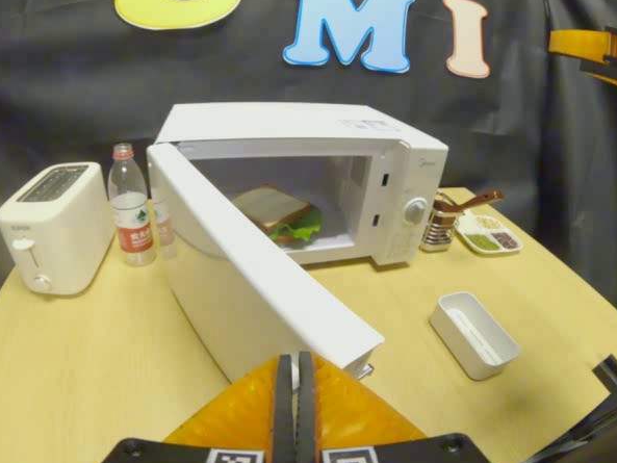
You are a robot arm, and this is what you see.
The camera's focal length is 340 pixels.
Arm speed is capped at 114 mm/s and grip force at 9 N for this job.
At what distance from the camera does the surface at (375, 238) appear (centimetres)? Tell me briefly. From the viewpoint of this photo, the surface at (375, 238) is 61.2 cm away.
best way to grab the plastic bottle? Grip gently around the middle, keep it upright.
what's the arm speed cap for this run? The arm speed cap is 114 mm/s.
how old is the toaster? Can't tell the toaster's age from a photo.
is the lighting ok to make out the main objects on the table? Yes, the scene is bright enough to see the main objects clearly, though the image is a bit soft.
